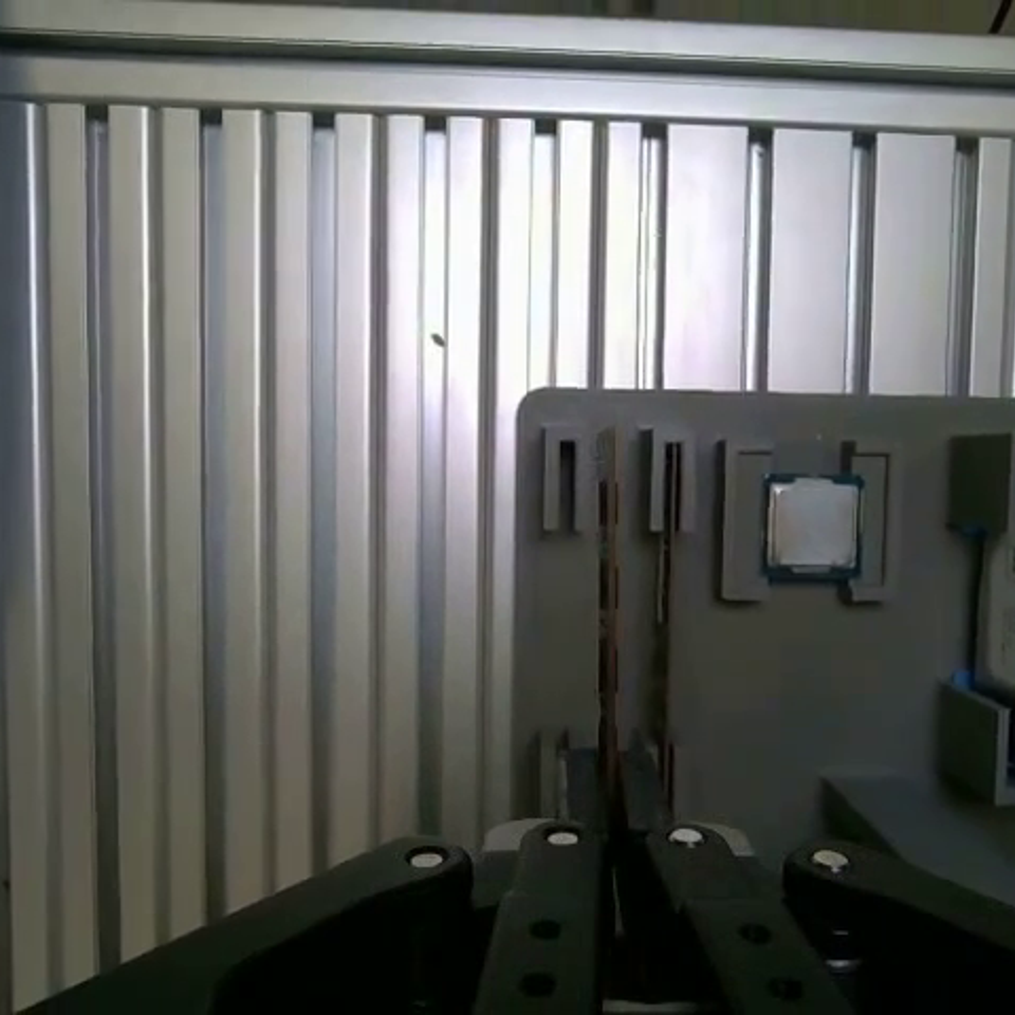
Before the grasp: does the small square silver processor chip seen at (813, 512) fit within a 5 cm grip aperture? (yes/no) -> yes
